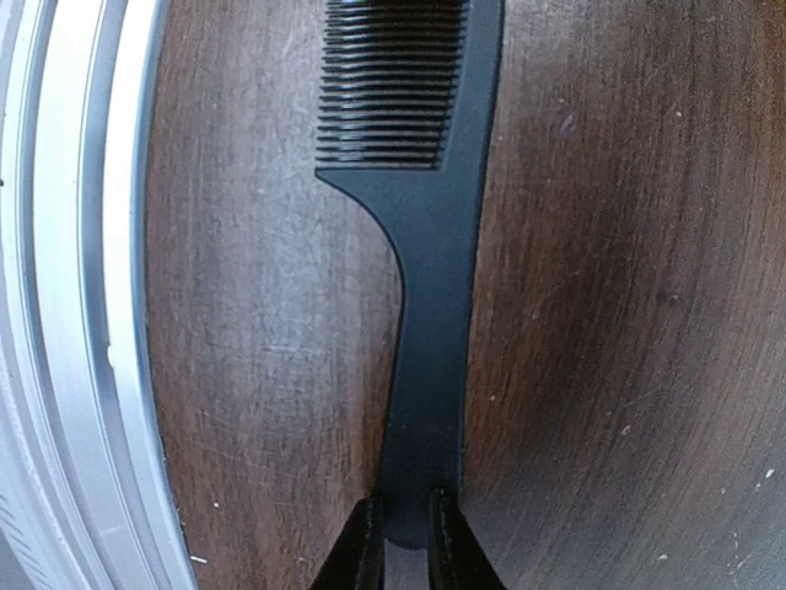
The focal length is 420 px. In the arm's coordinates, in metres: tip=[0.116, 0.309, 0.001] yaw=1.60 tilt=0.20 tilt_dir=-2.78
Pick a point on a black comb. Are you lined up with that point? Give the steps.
Black comb: pixel (410, 68)
Spot straight below the gripper: (406, 511)
Error right in the picture: about 0.003 m
Error up in the picture: about 0.099 m
Picture right, in the arm's axes = (cos(yaw), sin(yaw)) = (cos(1.60), sin(1.60)) = (-0.029, 1.000)
Picture up, in the arm's axes = (-sin(yaw), cos(yaw)) = (-1.000, -0.029)
Move = error right * picture right + error up * picture up = 0.003 * (-0.029, 1.000) + 0.099 * (-1.000, -0.029) = (-0.099, 0.000) m
Goal = tip + move = (0.116, 0.309) + (-0.099, 0.000) = (0.017, 0.309) m
Distance to move = sqrt((-0.099)^2 + 0.000^2) = 0.099 m
Lined up (within 0.02 m)? 0.099 >= 0.02, so no
